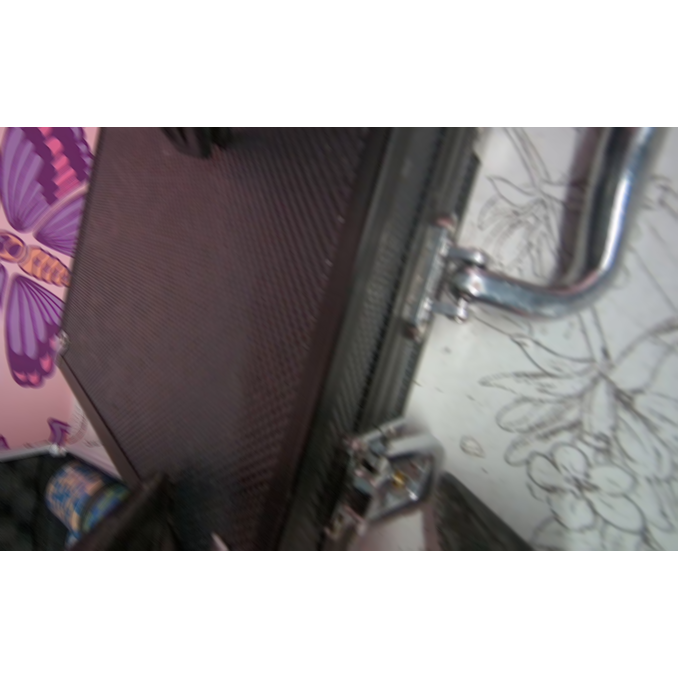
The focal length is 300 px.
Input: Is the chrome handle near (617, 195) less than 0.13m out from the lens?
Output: Yes.
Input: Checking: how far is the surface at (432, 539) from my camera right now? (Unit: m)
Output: 0.113m.
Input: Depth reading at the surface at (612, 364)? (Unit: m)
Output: 0.092m.
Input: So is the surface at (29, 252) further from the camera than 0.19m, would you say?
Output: Yes.
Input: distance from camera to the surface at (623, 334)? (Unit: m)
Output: 0.091m.
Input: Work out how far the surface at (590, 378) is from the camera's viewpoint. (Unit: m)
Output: 0.094m.
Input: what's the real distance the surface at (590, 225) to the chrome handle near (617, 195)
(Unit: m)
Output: 0.008m.
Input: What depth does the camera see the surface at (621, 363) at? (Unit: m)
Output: 0.091m.
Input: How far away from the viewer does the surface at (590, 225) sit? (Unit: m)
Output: 0.092m.
